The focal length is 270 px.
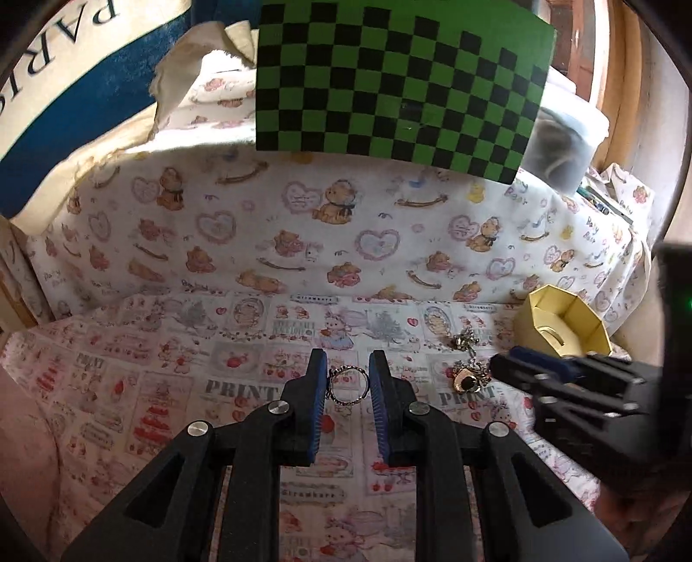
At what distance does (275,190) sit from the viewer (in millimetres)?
174

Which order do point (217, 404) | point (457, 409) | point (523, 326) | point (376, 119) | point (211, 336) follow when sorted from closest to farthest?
point (376, 119) < point (217, 404) < point (457, 409) < point (211, 336) < point (523, 326)

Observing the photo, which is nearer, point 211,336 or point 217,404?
point 217,404

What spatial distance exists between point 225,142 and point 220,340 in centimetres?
15.2

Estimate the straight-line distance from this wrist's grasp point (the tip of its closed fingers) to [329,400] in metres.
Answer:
0.062

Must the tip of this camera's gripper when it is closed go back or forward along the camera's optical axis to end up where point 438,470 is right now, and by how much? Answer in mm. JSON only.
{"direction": "back", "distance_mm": 80}

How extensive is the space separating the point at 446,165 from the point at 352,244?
0.097 meters

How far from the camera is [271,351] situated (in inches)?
7.76

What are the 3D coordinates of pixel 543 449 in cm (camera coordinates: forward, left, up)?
(14.3, -16.7, -13.5)

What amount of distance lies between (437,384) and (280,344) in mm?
129

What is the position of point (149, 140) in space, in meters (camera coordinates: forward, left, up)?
(0.145, 0.155, 0.118)

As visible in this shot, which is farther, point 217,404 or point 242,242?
point 242,242

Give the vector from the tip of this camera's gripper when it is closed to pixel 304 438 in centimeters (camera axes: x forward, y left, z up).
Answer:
(-6.3, 1.1, -0.9)

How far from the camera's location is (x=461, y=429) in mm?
69

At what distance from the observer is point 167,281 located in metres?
0.226

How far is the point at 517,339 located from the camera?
22.7 cm

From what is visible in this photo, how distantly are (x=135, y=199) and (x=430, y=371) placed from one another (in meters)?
0.286

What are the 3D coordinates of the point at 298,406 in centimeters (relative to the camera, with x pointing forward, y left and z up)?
(8.1, 1.5, -3.9)

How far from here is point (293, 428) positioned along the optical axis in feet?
0.235

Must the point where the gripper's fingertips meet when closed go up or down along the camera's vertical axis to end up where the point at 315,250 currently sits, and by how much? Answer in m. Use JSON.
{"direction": "up", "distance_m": 0.066}

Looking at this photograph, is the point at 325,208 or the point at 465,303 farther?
the point at 465,303

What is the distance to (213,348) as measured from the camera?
0.191 meters

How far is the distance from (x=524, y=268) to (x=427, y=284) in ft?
0.376

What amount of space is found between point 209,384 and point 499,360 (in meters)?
0.204

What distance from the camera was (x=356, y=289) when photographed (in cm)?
24.7

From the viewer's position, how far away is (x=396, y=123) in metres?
0.126

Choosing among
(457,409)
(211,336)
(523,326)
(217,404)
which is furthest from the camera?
(523,326)
